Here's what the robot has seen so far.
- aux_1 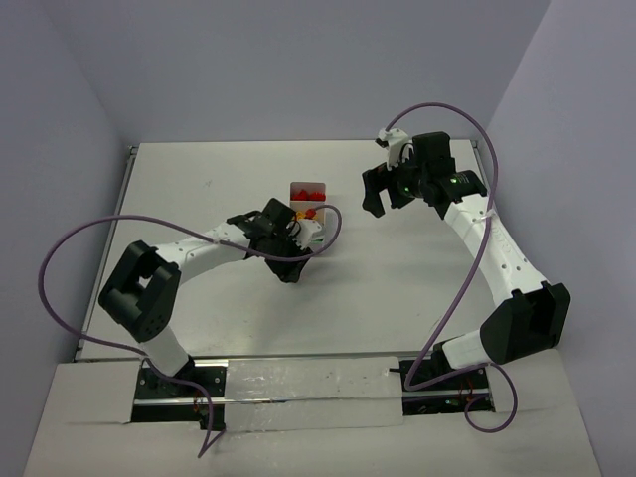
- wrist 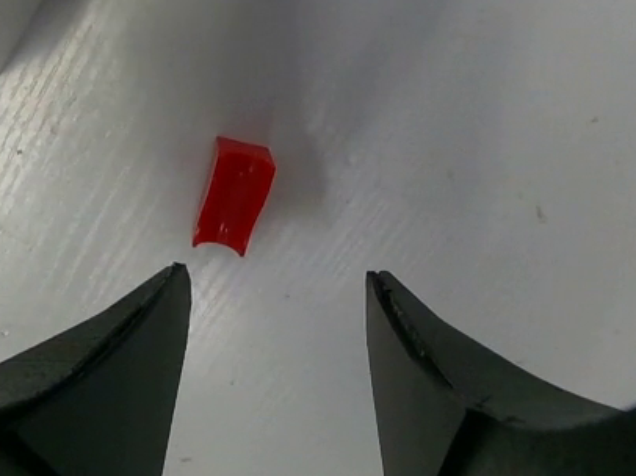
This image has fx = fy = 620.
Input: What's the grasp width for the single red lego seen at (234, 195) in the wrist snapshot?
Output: 1.7cm.
